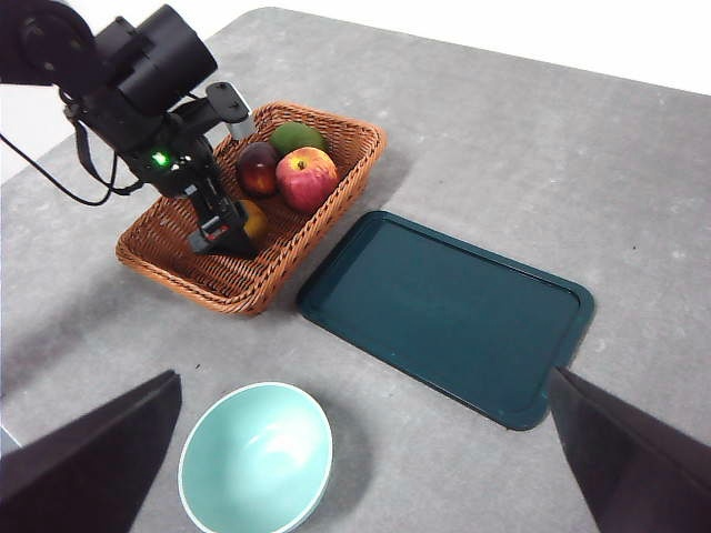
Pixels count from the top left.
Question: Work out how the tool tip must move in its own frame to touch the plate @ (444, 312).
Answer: Right by 80 millimeters, down by 152 millimeters and forward by 343 millimeters.

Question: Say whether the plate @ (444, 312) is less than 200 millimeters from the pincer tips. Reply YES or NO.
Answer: NO.

